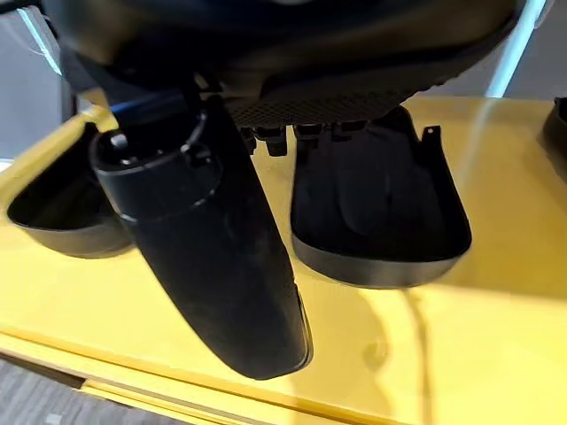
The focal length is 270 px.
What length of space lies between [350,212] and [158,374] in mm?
219

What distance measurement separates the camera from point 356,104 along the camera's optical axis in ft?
0.26

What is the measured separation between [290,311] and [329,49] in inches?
2.72

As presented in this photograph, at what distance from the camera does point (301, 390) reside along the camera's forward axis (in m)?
0.18

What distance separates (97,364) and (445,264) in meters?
0.29

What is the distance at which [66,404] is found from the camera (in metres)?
0.71

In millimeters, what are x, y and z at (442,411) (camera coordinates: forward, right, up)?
(171, 104, -125)

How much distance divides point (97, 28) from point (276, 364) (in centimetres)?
9.7

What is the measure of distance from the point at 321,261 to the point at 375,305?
2.27 inches

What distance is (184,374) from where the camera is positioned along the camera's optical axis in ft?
0.63

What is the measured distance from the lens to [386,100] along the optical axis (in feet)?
0.25

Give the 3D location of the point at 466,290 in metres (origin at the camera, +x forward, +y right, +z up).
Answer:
(0.227, 0.158, -0.061)

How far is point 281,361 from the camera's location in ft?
0.29

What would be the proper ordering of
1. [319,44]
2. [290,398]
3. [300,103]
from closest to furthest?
[319,44], [300,103], [290,398]

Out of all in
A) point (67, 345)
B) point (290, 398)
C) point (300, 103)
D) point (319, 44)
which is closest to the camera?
point (319, 44)

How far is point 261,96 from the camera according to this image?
0.226 ft

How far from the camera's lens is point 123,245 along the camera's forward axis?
28.1cm

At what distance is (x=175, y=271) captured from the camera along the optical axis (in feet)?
0.20

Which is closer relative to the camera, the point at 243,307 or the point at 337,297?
the point at 243,307

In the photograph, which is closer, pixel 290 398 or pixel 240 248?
pixel 240 248

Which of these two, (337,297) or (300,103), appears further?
(337,297)

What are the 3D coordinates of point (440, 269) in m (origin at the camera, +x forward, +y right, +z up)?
(0.223, 0.133, -0.041)

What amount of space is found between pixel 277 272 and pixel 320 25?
57 millimetres
